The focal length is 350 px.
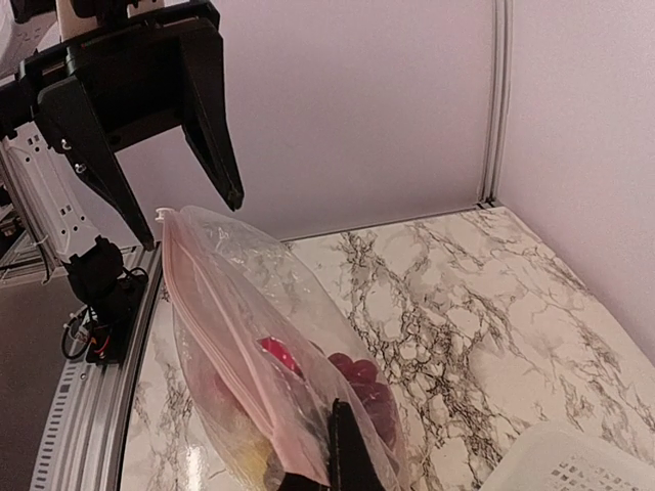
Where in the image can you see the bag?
(256, 307)

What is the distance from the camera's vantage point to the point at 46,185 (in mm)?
360

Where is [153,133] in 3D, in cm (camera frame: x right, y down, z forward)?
(-9.2, -6.1, 17.6)

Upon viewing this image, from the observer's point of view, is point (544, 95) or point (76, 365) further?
point (544, 95)

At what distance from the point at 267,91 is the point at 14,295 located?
0.715 meters

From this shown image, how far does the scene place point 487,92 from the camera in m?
0.618

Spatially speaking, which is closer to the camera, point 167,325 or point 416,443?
point 416,443

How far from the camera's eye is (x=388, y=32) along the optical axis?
539 mm

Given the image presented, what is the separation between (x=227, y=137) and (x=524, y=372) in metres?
0.425

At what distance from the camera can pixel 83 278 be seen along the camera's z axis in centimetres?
41.7

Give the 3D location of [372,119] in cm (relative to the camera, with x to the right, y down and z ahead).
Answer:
(9.9, -23.1, 62.8)

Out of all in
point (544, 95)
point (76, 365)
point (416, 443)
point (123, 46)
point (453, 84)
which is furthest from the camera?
point (453, 84)

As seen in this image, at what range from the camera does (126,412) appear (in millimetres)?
373

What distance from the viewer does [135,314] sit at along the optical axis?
1.694ft

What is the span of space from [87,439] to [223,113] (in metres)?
0.444

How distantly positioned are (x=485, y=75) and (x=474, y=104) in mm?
68

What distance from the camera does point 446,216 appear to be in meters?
0.674

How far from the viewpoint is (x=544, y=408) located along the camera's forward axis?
323mm
